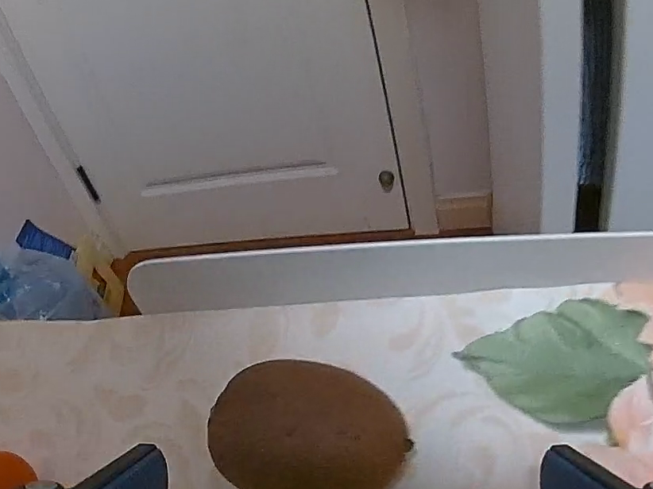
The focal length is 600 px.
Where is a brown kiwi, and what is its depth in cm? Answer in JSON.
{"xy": [307, 446], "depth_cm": 17.1}
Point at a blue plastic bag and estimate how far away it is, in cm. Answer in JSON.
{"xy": [33, 291], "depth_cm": 88.2}
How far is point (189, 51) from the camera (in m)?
1.059
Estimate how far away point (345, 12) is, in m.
0.967
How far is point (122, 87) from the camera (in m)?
1.130
